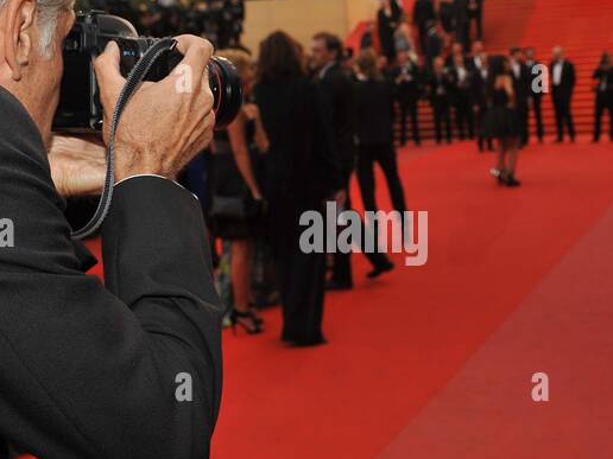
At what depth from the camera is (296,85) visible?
246 inches

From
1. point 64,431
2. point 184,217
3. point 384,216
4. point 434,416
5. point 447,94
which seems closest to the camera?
point 64,431

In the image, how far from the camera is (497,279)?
770cm

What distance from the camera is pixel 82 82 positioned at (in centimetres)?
121

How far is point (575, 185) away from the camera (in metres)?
12.1

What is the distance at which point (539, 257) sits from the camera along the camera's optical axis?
8.34 m

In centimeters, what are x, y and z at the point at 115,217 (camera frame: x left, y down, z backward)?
(18, -1, -107)

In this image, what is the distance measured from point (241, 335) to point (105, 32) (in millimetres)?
5497

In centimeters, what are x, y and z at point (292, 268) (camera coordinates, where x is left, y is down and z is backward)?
(7, 22, -629)

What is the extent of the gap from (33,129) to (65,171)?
255 millimetres

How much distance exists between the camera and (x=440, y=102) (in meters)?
18.1

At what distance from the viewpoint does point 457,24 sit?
2057 cm

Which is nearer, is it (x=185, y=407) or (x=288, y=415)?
(x=185, y=407)

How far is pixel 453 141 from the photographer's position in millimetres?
18584

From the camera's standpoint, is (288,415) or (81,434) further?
(288,415)

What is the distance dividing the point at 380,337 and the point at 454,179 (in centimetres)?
708

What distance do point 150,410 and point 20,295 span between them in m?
0.14

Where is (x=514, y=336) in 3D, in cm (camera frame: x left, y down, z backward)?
(-116, 60, -618)

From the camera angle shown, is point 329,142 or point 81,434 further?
point 329,142

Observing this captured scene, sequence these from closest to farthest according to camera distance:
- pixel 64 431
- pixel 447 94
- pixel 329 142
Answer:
pixel 64 431, pixel 329 142, pixel 447 94

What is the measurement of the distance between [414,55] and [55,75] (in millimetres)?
18591

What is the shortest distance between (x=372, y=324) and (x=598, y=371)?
5.44ft

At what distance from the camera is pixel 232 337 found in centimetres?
664
